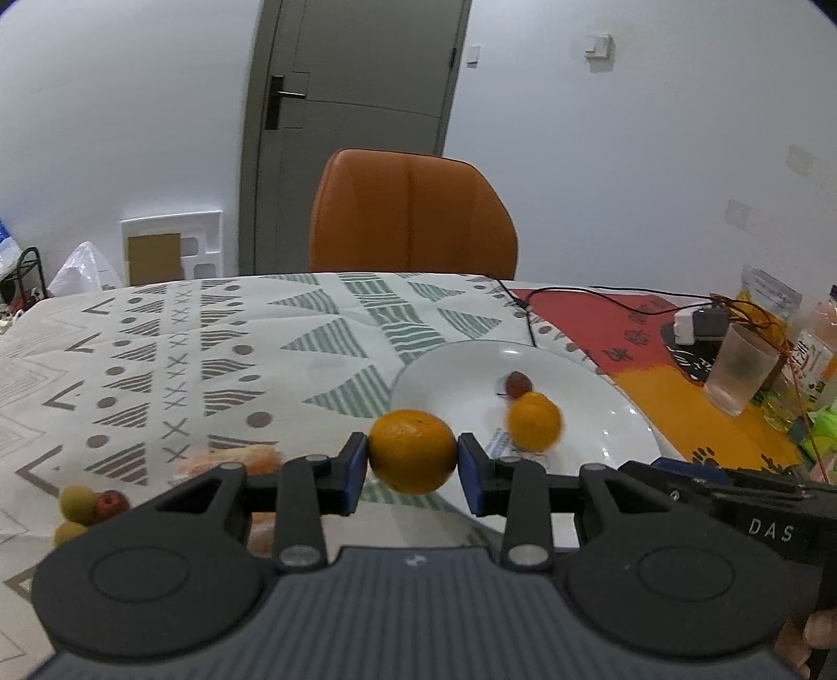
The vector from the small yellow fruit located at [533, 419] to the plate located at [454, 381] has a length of 7.2 cm.
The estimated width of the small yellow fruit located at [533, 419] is 4.0 cm.
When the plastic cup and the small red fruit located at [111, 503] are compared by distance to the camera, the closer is the small red fruit.
